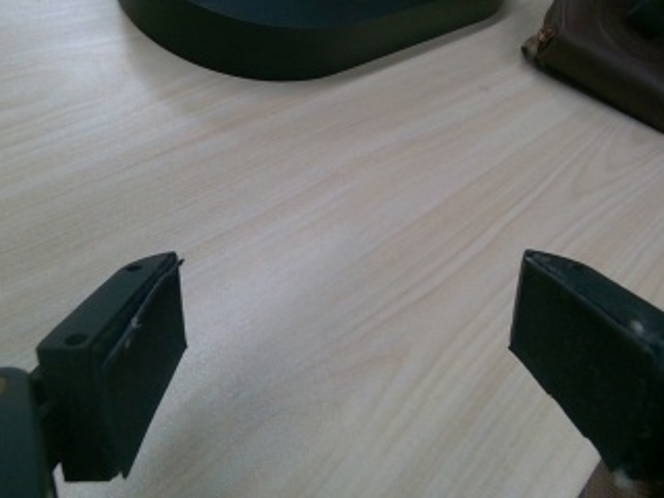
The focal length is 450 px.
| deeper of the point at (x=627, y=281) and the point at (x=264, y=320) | point at (x=627, y=281) |
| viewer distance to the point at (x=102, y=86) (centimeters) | 19.1 |
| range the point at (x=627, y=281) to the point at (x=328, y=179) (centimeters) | 14.5 |
